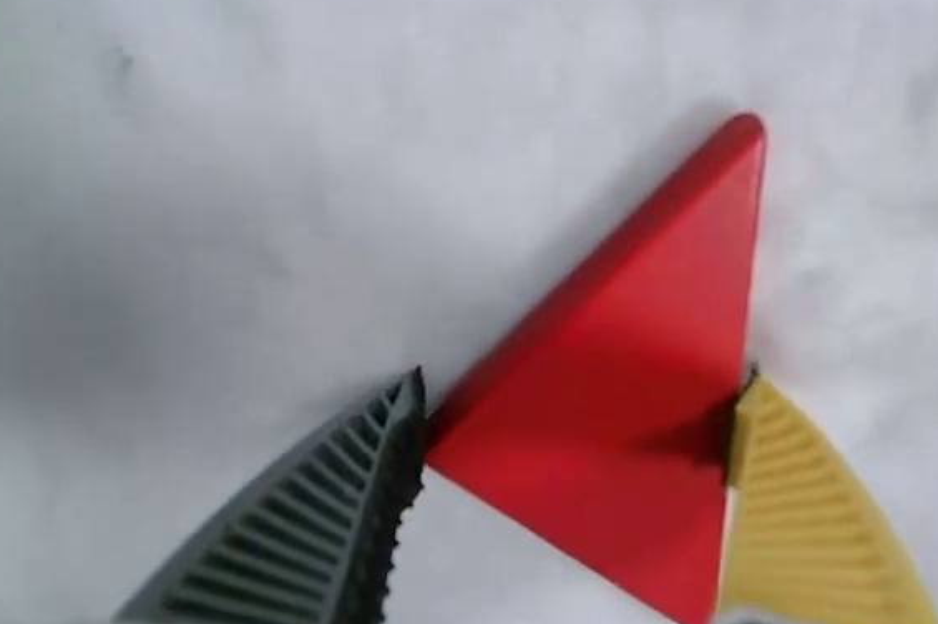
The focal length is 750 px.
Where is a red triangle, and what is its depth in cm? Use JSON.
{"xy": [586, 429], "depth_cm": 11.4}
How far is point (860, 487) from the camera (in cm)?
9.5
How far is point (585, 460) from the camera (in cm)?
11.7
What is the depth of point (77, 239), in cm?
10.7
